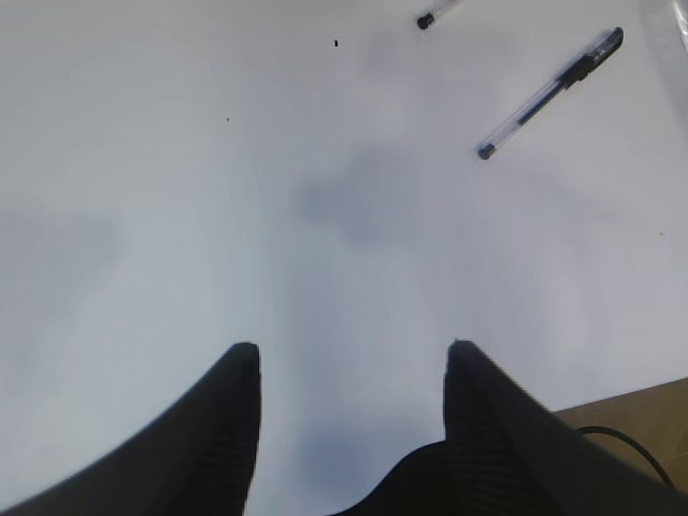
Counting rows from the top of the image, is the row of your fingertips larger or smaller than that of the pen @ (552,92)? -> larger
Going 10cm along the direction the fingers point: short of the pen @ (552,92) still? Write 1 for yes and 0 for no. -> 1
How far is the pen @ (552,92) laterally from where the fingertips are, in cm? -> 14.4cm right
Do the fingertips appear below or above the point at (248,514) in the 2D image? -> above
